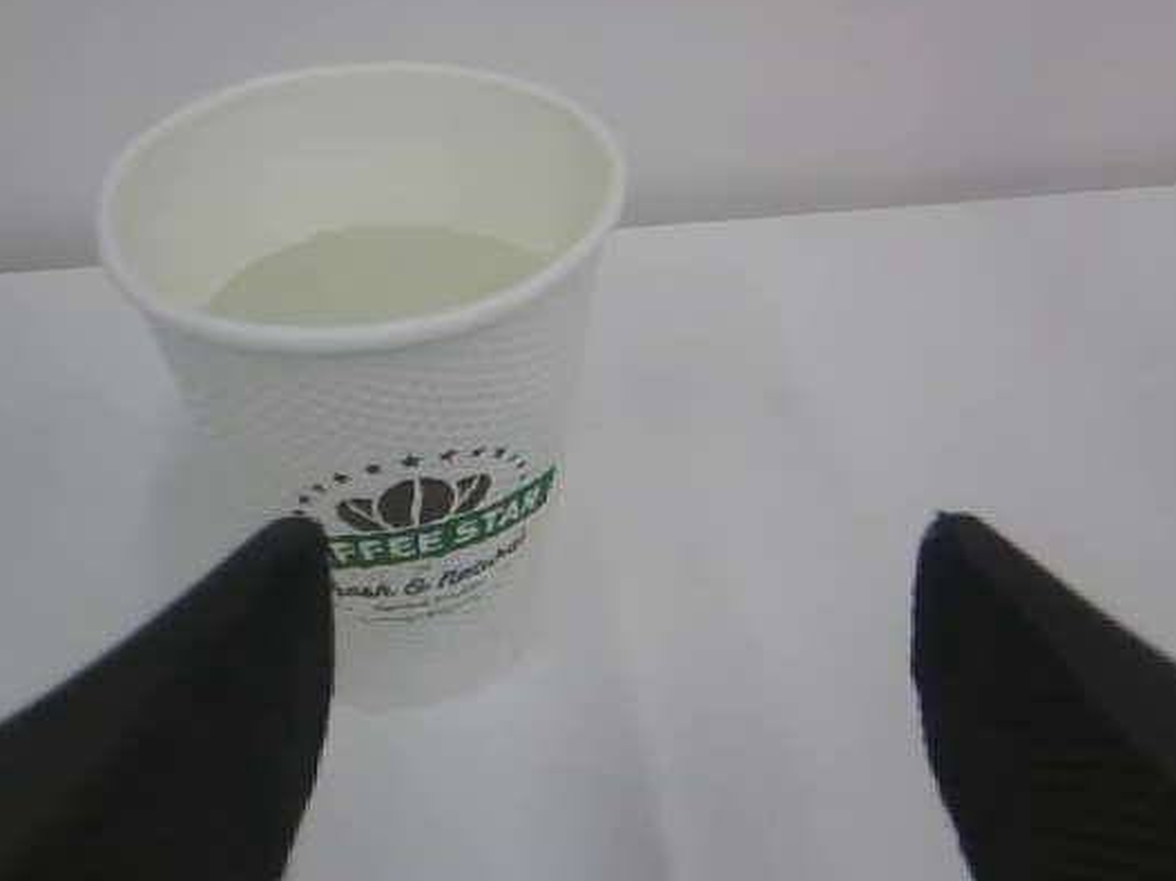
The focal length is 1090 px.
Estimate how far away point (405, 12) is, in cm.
34.8
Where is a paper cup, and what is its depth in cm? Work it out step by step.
Location: (411, 433)
Endpoints: (154, 332), (564, 418)
Size in pixels = √((564 - 154)² + (418 - 332)²) = 419 px
Real size ≈ 7.2 cm
Depth = focal length × real size / size in pixels = 1090 × 7.2 / 419 = 18.7 cm
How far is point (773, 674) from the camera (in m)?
0.250
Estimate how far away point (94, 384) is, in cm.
32.1
